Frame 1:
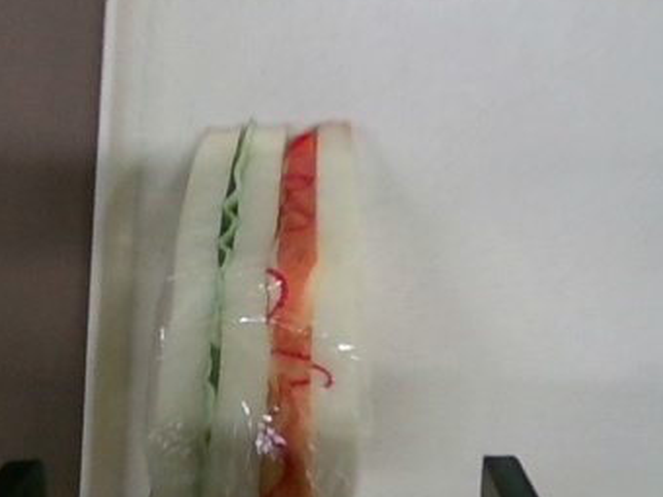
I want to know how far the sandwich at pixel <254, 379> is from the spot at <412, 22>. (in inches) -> It comes to 4.9 inches.
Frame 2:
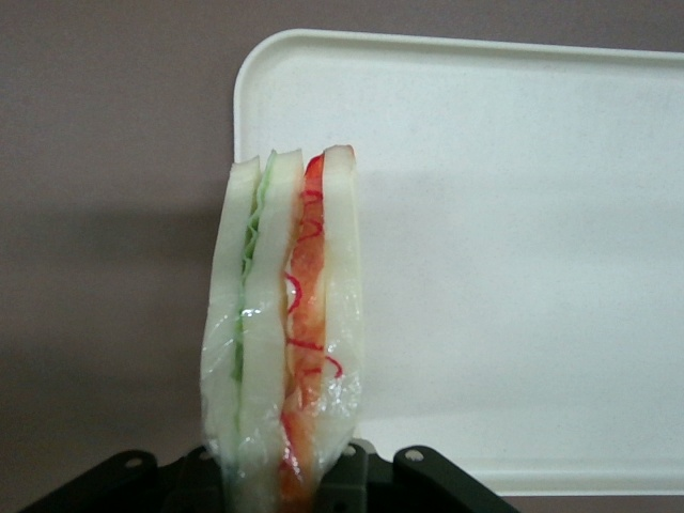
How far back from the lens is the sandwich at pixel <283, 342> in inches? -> The depth is 4.8 inches.
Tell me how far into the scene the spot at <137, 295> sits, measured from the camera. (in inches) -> Looks like 9.4 inches.
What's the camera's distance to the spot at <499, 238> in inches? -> I'd estimate 9.6 inches.
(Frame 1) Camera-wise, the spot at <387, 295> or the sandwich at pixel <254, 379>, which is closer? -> The sandwich at pixel <254, 379>, by the look of it.
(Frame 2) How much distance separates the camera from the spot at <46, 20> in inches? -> About 8.2 inches from the camera.
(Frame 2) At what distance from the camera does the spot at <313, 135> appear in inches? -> Around 8.9 inches.
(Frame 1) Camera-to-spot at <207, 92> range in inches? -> The spot at <207, 92> sits about 9.4 inches away.
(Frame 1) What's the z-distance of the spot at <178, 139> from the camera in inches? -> Depth: 9.4 inches.
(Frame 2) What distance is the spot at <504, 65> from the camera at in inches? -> Around 8.9 inches.
